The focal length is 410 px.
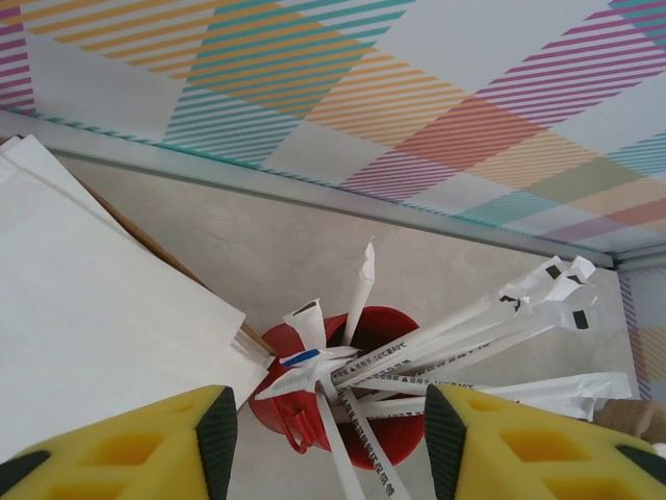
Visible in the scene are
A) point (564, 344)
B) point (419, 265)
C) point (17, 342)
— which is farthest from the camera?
point (564, 344)

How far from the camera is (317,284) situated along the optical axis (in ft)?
1.237

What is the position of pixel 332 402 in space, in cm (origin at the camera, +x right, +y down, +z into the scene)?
(0.3, 9.4, 25.4)

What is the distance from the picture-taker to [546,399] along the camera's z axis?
22.2cm

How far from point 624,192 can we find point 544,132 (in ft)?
0.658

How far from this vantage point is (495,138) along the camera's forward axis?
0.339 meters

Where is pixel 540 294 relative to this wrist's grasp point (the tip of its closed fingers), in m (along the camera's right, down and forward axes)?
(0.102, -0.014, 0.104)

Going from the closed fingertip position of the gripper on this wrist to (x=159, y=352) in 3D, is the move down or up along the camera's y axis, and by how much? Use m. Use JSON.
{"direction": "down", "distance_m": 0.025}

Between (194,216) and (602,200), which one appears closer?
(194,216)

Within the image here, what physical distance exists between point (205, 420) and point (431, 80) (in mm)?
259

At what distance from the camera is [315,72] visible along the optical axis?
0.261 m

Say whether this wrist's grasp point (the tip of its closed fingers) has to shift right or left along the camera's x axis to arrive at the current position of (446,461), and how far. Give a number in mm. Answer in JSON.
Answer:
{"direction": "right", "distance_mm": 23}

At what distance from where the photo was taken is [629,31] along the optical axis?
9.03 inches

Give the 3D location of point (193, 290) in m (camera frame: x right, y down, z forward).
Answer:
(-0.085, 0.025, 0.258)

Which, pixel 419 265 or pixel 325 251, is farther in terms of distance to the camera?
pixel 419 265

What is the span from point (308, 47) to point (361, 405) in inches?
8.91

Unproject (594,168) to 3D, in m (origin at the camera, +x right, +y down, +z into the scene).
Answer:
(0.261, -0.081, 0.395)

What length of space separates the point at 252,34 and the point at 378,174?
0.669 feet

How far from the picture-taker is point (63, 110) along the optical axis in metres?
0.295

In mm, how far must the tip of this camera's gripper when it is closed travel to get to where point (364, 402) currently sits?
193

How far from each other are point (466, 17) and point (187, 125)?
21.0cm

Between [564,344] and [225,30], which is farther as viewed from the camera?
[564,344]

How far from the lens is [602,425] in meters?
0.481

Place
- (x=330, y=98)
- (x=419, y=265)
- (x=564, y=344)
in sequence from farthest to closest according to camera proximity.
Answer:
(x=564, y=344) > (x=419, y=265) > (x=330, y=98)

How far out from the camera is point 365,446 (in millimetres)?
240

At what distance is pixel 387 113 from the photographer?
30.4 cm

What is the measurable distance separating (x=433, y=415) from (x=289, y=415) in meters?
0.180
